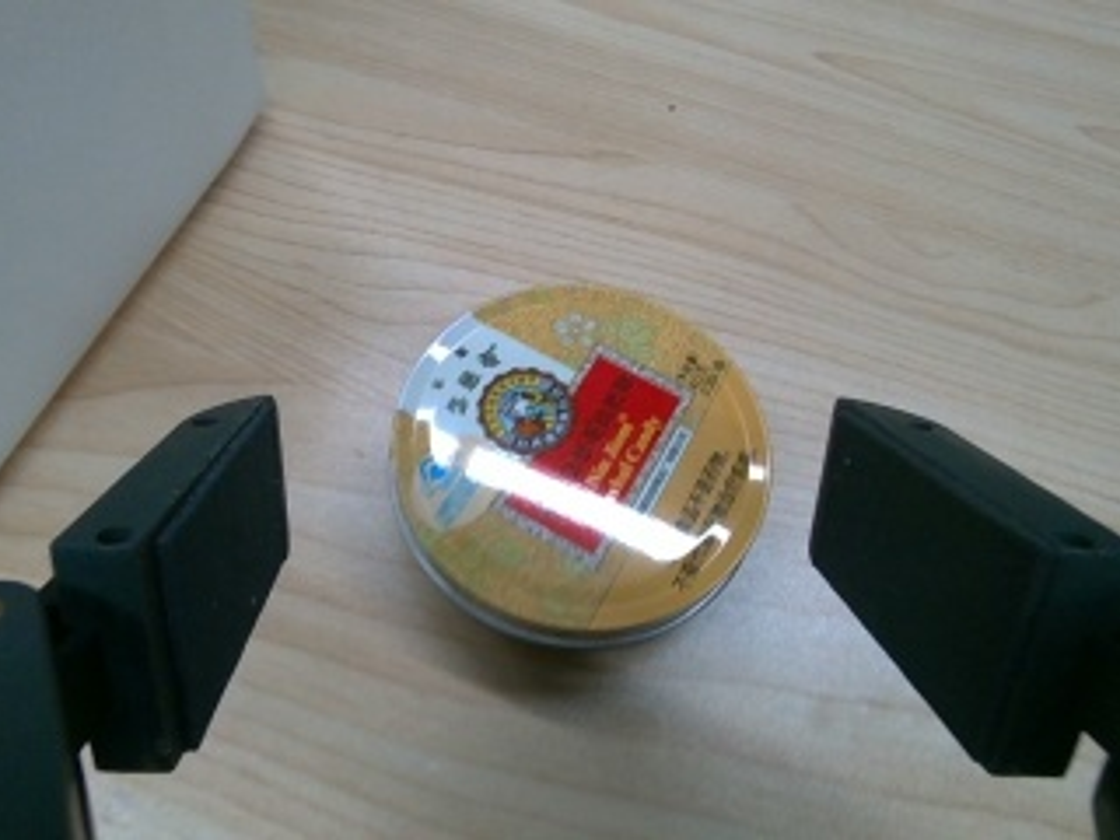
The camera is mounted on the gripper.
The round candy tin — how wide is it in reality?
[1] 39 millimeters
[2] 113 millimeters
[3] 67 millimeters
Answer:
[3] 67 millimeters
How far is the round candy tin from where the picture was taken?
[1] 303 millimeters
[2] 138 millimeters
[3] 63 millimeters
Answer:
[2] 138 millimeters
